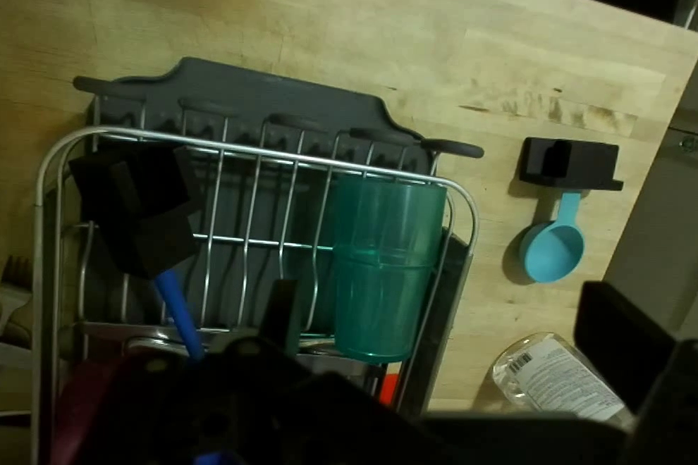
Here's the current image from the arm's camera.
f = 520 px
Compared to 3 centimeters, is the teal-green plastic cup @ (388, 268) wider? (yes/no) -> Yes.
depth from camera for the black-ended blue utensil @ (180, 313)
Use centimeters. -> 39.3 centimeters.
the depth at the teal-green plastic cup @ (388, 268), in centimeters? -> 38.2 centimeters.
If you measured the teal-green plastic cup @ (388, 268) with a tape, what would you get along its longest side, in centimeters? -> 14.5 centimeters.
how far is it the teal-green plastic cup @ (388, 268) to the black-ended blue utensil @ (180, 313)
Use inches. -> 6.3 inches.
